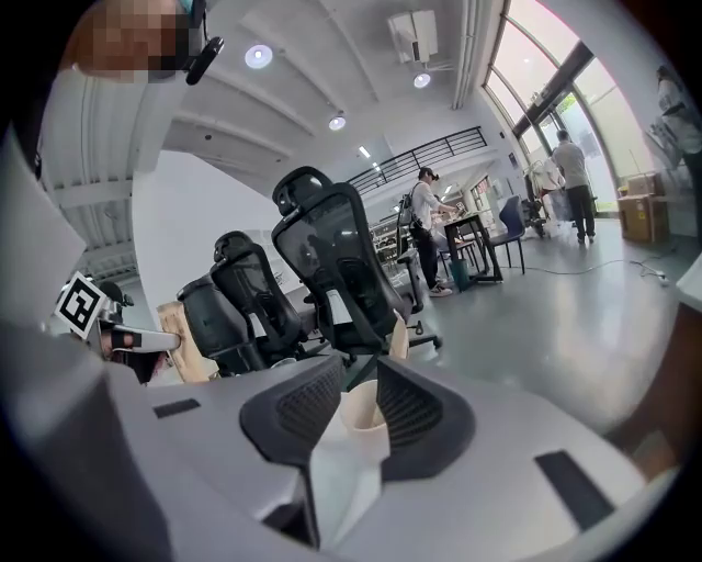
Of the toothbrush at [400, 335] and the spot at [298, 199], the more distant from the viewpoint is the spot at [298, 199].
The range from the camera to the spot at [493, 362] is 0.66 metres.
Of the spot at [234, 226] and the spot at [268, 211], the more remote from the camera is the spot at [268, 211].
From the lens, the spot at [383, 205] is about 5.77 metres away.
